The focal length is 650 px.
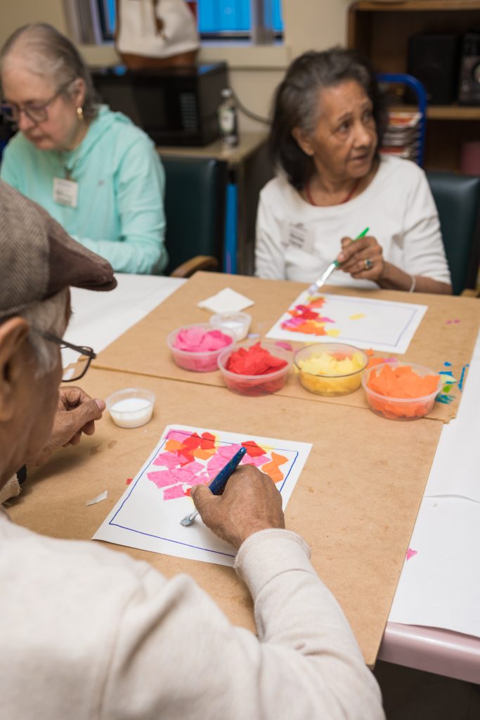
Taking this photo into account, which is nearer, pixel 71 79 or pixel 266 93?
pixel 71 79

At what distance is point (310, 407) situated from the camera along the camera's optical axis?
4.32 ft

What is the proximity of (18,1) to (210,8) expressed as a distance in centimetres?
121

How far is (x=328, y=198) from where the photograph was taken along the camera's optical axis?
7.04 ft

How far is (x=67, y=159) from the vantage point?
2.35m

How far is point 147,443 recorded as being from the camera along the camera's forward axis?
4.05 feet

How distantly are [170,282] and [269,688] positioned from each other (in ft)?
4.89

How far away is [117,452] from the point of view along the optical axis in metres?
1.22

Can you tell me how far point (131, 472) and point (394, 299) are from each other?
94cm

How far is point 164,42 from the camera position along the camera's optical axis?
11.6 ft

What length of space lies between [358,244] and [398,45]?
2.17m

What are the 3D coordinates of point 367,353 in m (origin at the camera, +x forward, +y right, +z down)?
(1.49, 0.29, -0.02)

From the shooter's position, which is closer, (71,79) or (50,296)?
(50,296)

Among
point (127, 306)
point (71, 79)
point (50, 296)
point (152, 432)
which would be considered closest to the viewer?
point (50, 296)

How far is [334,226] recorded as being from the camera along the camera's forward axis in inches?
82.9

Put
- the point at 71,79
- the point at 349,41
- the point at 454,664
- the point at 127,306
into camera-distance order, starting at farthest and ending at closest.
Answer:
the point at 349,41 → the point at 71,79 → the point at 127,306 → the point at 454,664

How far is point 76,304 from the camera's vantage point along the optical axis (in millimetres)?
1899

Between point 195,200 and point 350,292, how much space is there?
2.78 ft

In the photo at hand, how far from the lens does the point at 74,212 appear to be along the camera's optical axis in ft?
7.91

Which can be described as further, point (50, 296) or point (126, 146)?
point (126, 146)

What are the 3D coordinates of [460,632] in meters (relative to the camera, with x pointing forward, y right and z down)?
(0.83, 0.28, 0.35)

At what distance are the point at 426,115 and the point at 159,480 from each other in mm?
2725

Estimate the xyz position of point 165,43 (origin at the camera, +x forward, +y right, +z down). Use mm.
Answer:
(3541, -404, -1716)
